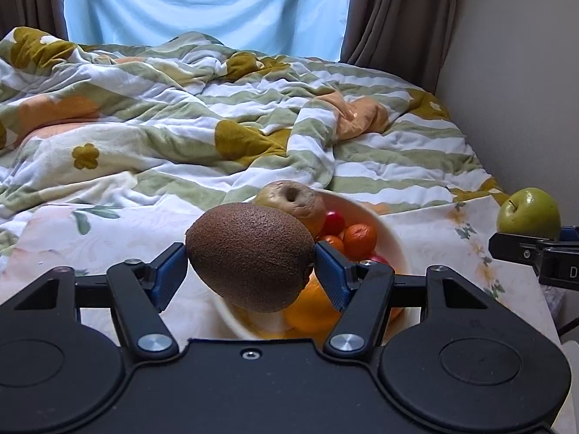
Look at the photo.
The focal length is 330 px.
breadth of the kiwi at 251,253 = 0.053 metres
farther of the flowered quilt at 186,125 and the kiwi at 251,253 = the flowered quilt
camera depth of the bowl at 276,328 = 0.261 metres
